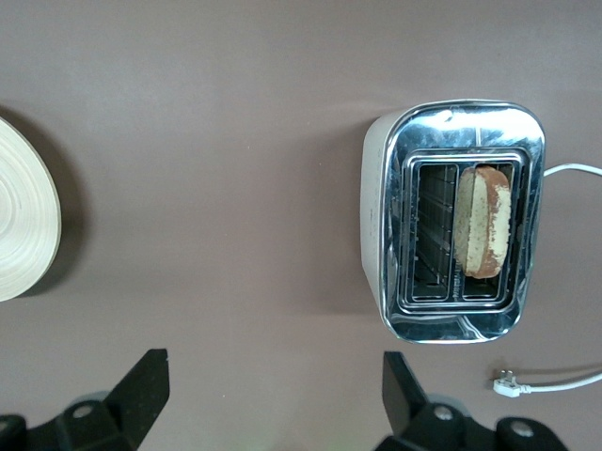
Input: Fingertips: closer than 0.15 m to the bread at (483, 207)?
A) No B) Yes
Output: A
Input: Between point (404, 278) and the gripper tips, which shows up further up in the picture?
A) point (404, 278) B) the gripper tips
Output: A
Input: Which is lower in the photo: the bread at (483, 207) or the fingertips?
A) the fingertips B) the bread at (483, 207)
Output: A
